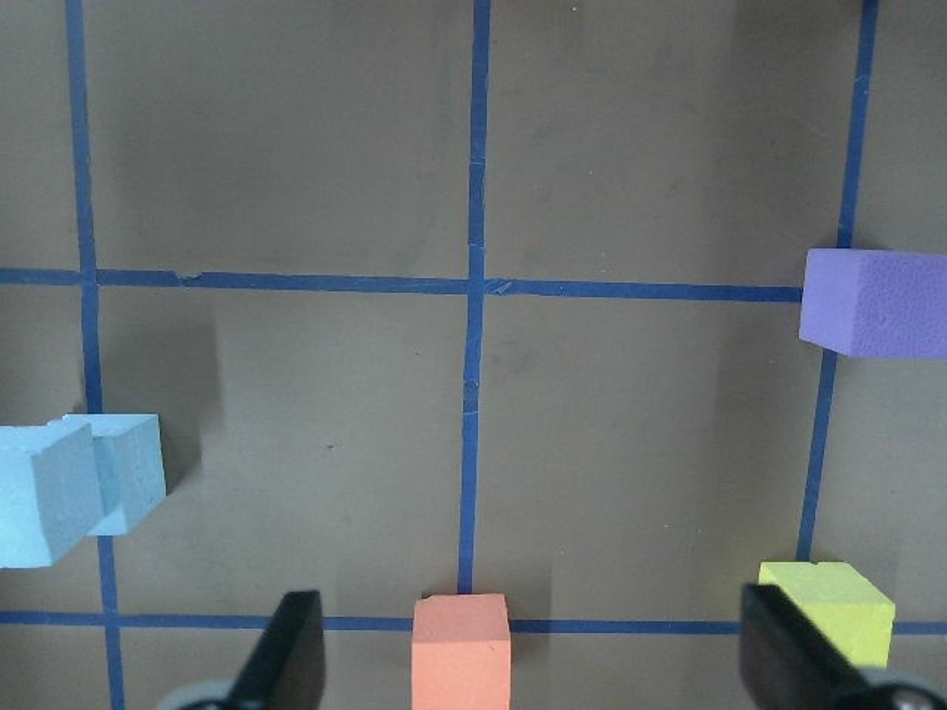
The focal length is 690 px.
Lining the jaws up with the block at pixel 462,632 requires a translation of 0.022 m left and 0.148 m down.
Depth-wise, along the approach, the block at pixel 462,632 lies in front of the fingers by 0.261 m.
